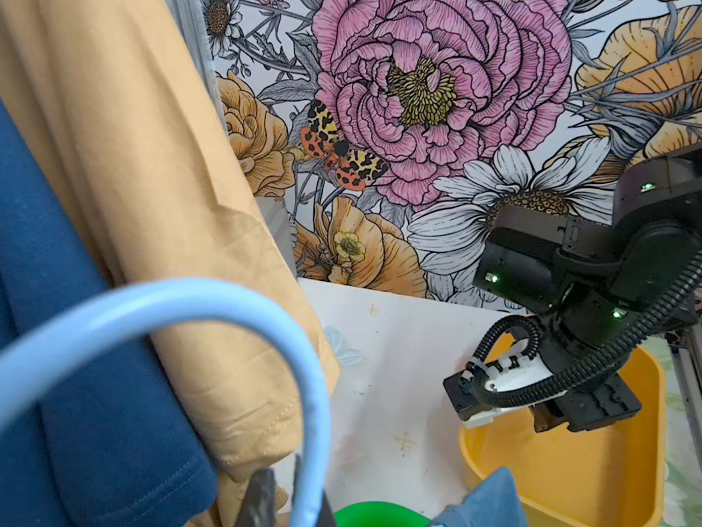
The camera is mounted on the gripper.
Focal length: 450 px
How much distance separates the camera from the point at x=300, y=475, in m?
0.074 metres

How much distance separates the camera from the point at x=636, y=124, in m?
0.586 metres

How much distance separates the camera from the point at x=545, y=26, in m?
0.560 metres

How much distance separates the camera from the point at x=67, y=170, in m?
0.149 metres

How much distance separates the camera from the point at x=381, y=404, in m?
0.607 metres

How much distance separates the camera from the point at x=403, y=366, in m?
0.654 metres

